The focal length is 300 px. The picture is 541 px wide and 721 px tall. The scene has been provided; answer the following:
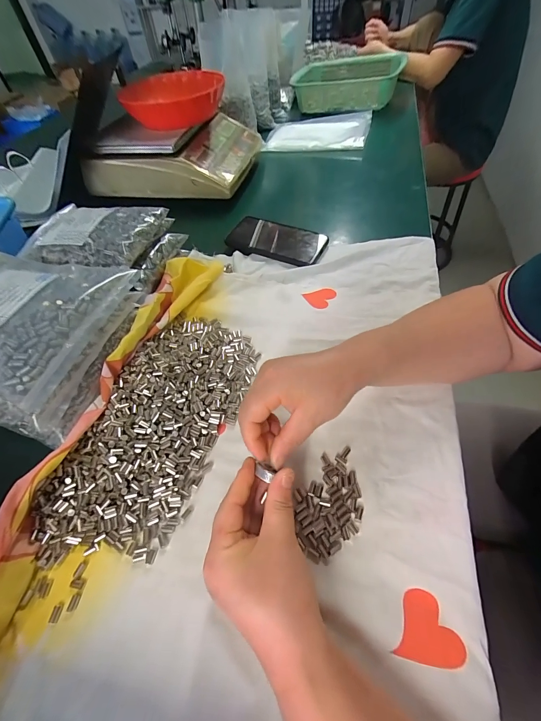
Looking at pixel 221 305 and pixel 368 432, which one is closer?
pixel 368 432

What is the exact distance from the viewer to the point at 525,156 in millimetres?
1378

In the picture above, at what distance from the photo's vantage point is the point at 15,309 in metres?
0.299

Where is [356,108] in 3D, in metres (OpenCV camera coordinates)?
(0.228, -0.667, 0.803)

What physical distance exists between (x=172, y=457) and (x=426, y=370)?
25.6cm

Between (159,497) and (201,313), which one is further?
(201,313)

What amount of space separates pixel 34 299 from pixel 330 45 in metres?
1.395

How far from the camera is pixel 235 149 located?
0.640 metres

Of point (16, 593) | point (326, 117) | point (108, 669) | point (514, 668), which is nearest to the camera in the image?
point (108, 669)

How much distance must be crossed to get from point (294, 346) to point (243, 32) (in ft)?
2.547

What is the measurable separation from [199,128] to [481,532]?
857 mm

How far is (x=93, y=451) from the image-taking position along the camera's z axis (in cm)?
30.2

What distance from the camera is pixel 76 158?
1.906ft

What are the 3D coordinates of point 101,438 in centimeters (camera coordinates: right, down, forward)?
(-17.1, 7.9, 30.6)

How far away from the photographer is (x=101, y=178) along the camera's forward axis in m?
0.610

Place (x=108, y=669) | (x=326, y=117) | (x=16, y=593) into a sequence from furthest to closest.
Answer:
(x=326, y=117) > (x=16, y=593) > (x=108, y=669)

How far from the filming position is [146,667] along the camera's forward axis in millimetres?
216

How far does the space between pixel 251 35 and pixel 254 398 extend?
913 millimetres

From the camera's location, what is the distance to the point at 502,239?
1720 mm

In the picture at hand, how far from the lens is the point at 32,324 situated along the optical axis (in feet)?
0.940

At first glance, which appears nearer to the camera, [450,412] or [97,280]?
[450,412]

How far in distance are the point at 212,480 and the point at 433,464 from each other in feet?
0.681

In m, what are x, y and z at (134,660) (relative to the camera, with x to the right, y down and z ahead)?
(-0.098, 0.217, 0.219)
